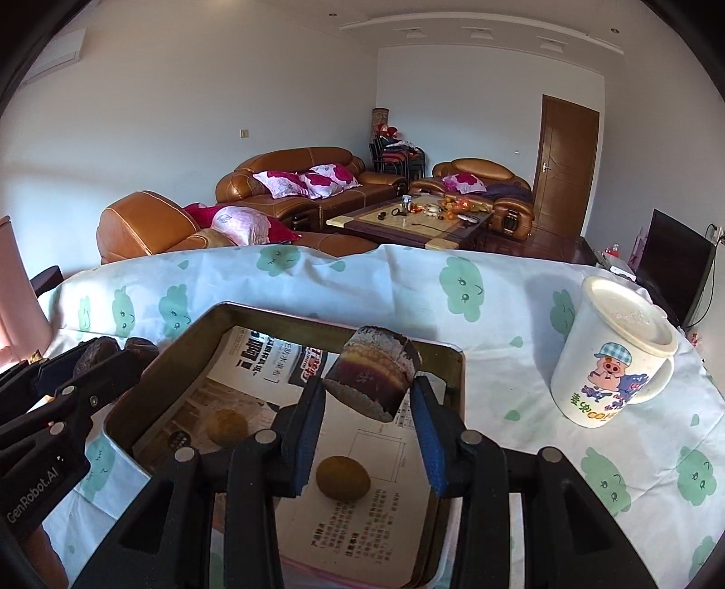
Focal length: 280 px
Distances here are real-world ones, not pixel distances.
The segment joining the spot at pixel x=167, y=339 and the spot at pixel x=295, y=184 has a length of 2.2 m.
The spot at pixel x=321, y=353 lies at a distance from the spot at pixel x=498, y=121 of about 4.4 m.
The range from the camera to the spot at pixel x=321, y=353 is 0.2 m.
The depth of the spot at pixel x=295, y=184 is 2.1 m.
